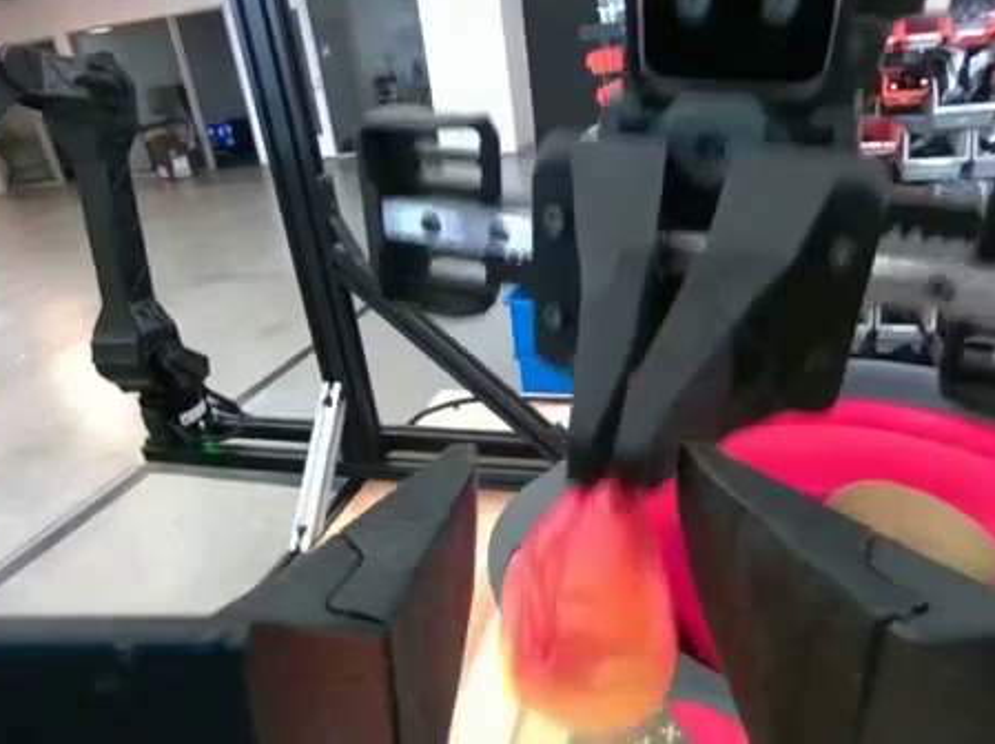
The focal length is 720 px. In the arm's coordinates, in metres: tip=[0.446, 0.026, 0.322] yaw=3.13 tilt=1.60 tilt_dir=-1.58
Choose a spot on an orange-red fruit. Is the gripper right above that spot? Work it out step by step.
Orange-red fruit: pixel (575, 601)
Where the gripper would land: (575, 471)
Error right in the image ≈ -0.003 m
Error up in the image ≈ -0.014 m
Image right, in the arm's axes = (cos(yaw), sin(yaw)) = (cos(3.13), sin(3.13)) = (-1.000, 0.012)
Image up, in the arm's axes = (-sin(yaw), cos(yaw)) = (-0.012, -1.000)
Move = error right * image right + error up * image up = -0.003 * (-1.000, 0.012) + (-0.014) * (-0.012, -1.000) = (0.003, 0.014) m
Target = tip + move = (0.446, 0.026) + (0.003, 0.014) = (0.449, 0.040) m
Length of the move = sqrt(0.003^2 + 0.014^2) = 0.014 m
Lined up (within 0.02 m)? 0.014 < 0.02, so yes
